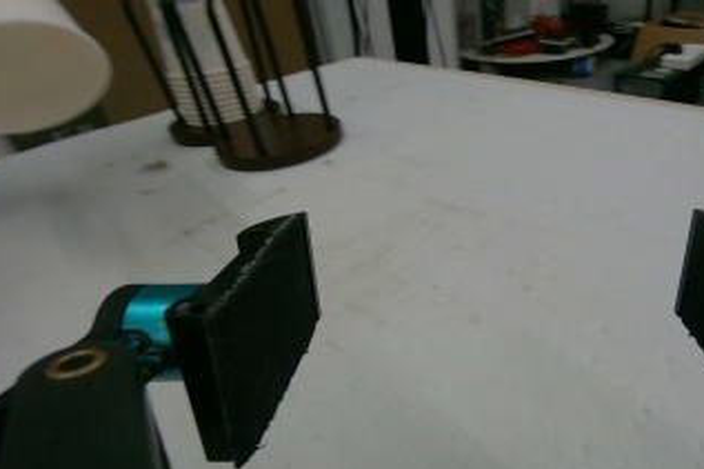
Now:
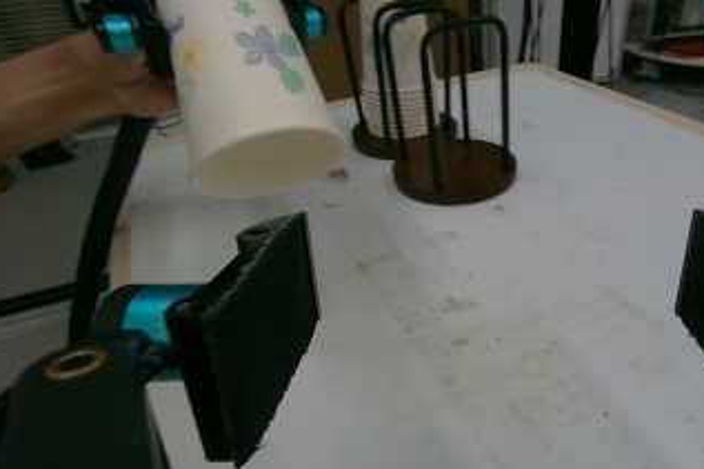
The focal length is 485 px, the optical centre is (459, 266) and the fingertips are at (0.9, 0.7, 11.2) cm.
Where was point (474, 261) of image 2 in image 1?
[306, 205]
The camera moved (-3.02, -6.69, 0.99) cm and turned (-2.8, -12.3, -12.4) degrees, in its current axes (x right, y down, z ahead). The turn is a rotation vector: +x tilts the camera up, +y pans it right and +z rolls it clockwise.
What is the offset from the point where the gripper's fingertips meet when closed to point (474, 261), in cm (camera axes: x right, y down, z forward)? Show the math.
Match in image 1: (306, 205)
Lens distortion: small
Without the rotation = (306, 205) rotated by (2.8, 12.3, 12.4) degrees = (432, 164)
Disparity in y = 164 − 261 = -97 px
Pixels from centre = 164 − 266 = -102 px
Depth = (focal length × move down − pixels from centre × move ahead) ÷ disparity = (485 × (-6.69) − (-102) × 0.99) ÷ (-97) = (-3244.65 − (-100.98)) ÷ (-97) = -3143.67 ÷ (-97) = 32.4 cm
Right of the camera = (x − centre x) × depth ÷ focal length = (474 − 459) × 32.4 ÷ 485 = 1.0 cm
Down from the camera = (y − centre y) × depth ÷ focal length = (261 − 266) × 32.4 ÷ 485 = -0.3 cm
From the fingertips = (right, down, depth) − fingertips = (1.0, -0.3, 32.4) − (0.9, 0.7, 11.2) = (0.1, -1.0, 21.2) cm
Would the fingertips close on that exact spot? no
